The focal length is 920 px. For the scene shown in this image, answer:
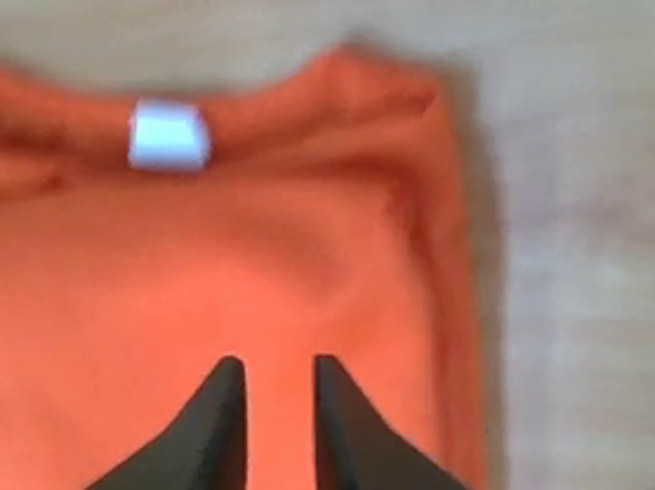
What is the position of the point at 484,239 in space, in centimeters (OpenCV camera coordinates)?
(4.5, -0.2, 26.7)

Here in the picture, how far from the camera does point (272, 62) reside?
276 millimetres

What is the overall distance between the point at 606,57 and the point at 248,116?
0.10m

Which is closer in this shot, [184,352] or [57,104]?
[184,352]

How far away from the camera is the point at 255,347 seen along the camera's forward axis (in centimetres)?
26.4

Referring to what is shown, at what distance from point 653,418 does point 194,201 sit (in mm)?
145

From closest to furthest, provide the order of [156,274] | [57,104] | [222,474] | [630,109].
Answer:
[222,474], [630,109], [156,274], [57,104]

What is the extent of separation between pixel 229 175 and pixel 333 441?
0.17 m

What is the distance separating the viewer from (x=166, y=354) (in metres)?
0.28

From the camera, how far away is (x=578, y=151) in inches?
9.82

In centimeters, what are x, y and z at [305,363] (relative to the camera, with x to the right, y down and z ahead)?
(-0.7, 3.4, 26.1)

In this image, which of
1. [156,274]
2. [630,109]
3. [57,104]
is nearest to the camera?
[630,109]

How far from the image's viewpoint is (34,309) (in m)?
0.28

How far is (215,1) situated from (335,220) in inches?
3.27

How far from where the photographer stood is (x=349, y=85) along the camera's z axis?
0.26m

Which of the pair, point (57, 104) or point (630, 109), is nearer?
point (630, 109)

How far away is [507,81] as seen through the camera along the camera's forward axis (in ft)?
0.82

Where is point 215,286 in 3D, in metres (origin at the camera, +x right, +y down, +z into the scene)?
(-0.032, 0.012, 0.256)

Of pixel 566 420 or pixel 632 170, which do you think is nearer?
pixel 632 170

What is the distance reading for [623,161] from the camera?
24.6cm

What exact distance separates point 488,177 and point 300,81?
6.2 centimetres

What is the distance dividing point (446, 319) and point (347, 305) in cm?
3.0

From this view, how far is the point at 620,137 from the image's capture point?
0.801ft
